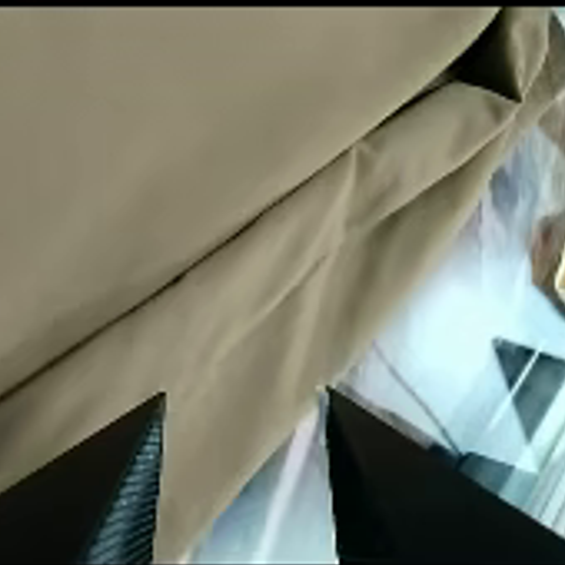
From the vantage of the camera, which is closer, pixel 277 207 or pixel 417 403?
pixel 277 207

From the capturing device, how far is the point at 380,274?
33.6cm

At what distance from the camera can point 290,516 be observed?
0.356 meters

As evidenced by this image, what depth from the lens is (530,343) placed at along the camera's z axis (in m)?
0.546

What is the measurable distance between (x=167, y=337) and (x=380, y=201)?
0.366ft

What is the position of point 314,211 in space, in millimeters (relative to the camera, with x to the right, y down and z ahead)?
(11, -26, 289)

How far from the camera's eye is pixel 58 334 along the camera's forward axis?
0.221 metres

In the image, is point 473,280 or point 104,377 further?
point 473,280

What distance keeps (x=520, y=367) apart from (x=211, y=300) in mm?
338

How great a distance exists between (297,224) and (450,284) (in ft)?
0.585

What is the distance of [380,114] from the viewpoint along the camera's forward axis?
1.025 feet

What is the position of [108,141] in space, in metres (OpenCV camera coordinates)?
(-0.048, -0.039, 0.221)

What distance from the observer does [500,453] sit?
0.540m

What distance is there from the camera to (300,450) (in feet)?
1.148

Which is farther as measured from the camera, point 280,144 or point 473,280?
point 473,280

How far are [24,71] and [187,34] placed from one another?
0.057 meters

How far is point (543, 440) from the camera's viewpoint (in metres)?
0.584

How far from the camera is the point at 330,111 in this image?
0.289 m

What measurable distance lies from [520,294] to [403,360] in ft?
0.460

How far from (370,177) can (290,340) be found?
0.230ft

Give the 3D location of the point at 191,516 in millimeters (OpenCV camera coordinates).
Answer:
(-34, 87, 293)
